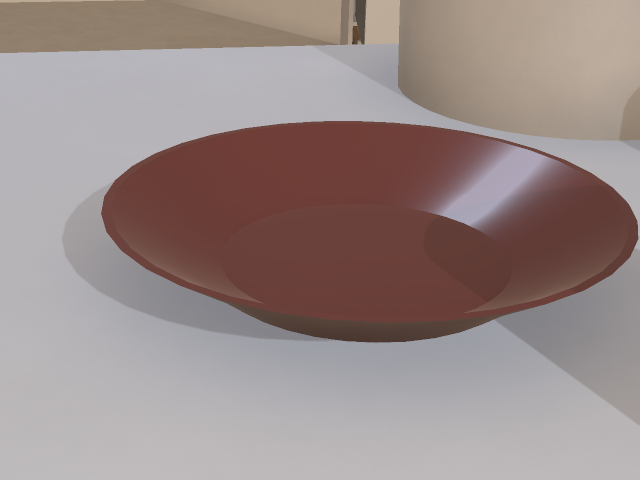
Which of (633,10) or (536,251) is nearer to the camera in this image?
(536,251)

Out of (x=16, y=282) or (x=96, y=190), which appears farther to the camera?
(x=96, y=190)

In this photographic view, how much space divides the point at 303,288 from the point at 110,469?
0.325ft

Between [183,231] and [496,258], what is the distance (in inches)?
4.00

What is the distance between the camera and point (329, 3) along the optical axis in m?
4.02

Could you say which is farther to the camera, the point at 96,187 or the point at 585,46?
the point at 585,46

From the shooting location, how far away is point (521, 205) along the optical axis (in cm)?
38.5

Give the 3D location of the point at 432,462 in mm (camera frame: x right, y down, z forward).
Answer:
(27, 52, 264)

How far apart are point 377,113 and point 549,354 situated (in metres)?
0.23

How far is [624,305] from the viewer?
342 mm

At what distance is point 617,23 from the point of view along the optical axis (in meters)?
0.47

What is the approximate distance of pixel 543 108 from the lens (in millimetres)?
489

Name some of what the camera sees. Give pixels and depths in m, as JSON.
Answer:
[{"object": "plate", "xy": [369, 226], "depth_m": 0.385}]

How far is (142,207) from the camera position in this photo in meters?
0.36

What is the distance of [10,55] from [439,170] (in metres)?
0.29

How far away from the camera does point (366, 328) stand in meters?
0.29

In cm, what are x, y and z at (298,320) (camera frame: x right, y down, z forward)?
(-0.6, 2.1, 29.3)

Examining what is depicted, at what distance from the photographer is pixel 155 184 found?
37.3 centimetres
